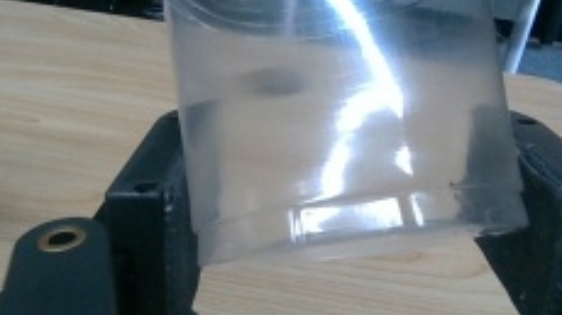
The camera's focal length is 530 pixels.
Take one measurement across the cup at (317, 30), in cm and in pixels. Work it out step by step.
Physical size: about 5.0 cm
Opposite edges: (174, 54), (490, 2)
Size in pixels = sqrt((490 - 174)^2 + (54 - 2)^2) = 320 px
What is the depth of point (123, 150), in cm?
32.9
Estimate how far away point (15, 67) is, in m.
0.41
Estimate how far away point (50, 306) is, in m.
0.06
